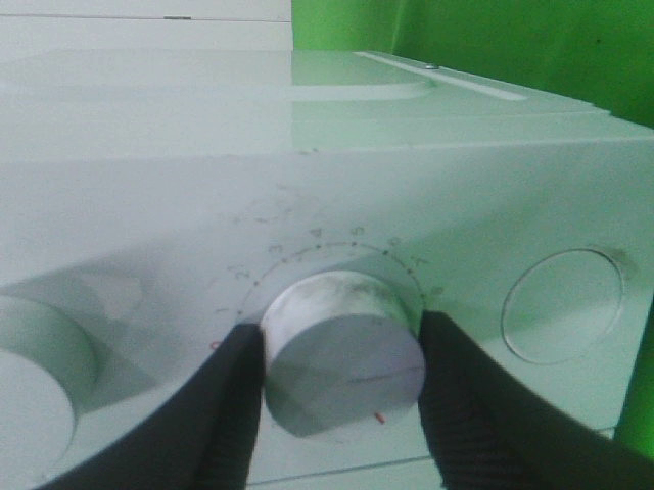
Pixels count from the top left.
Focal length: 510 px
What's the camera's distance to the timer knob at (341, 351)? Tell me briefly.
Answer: Estimated at 4.2 inches.
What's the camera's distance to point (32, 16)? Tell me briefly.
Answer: Estimated at 30.0 inches.
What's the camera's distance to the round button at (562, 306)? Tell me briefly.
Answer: Estimated at 5.2 inches.
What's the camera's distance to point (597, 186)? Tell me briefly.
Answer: Estimated at 4.8 inches.
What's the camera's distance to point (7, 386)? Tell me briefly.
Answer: Estimated at 3.9 inches.
